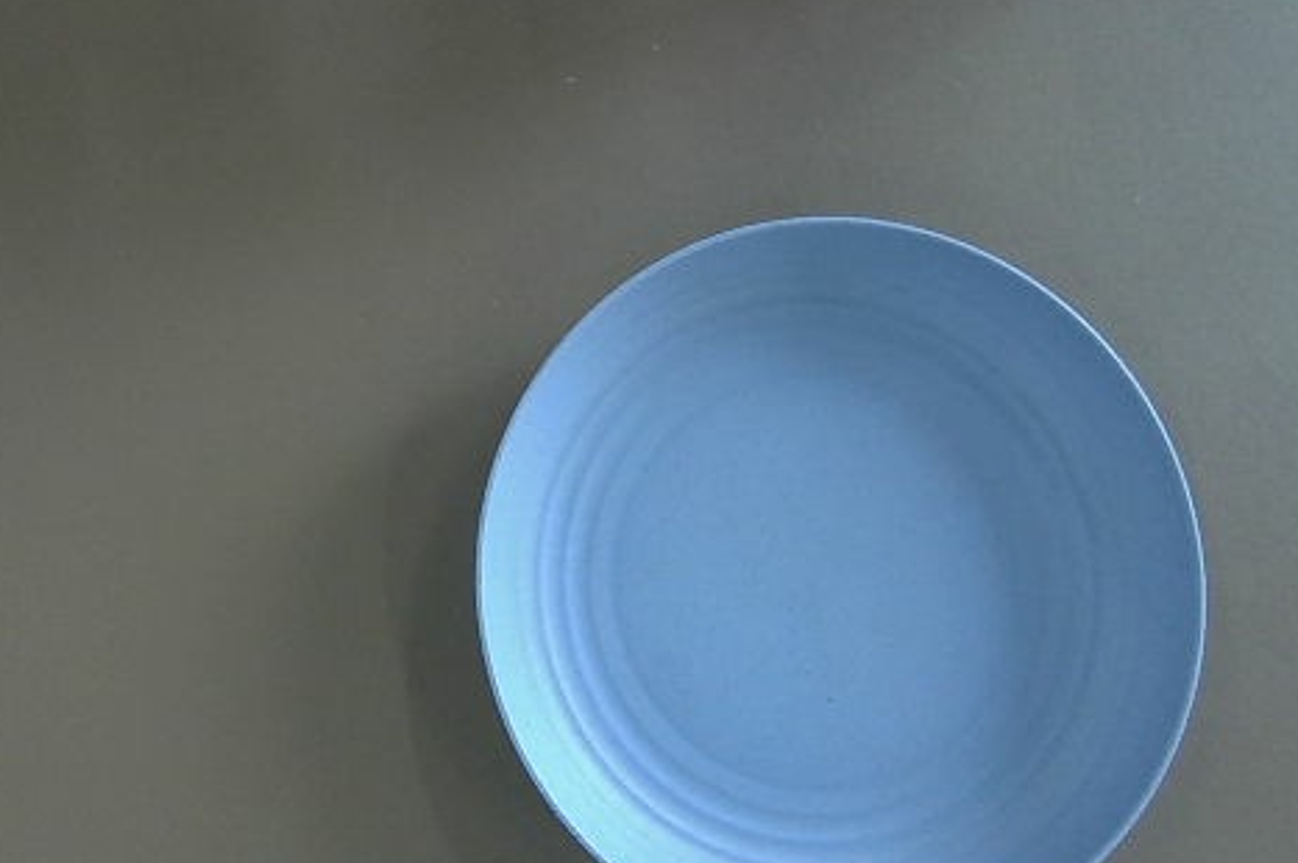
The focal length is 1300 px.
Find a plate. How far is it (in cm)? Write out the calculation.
Location: (845, 583)
Endpoints: (480, 591), (1204, 591)
Apparent size = 1204 - 480 = 724 px
Real size ≈ 22.6 cm
Depth = focal length × real size / apparent size = 1300 × 22.6 / 724 = 40.6 cm
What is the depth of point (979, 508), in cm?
42.1
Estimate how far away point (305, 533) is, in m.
0.410
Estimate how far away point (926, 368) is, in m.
0.421
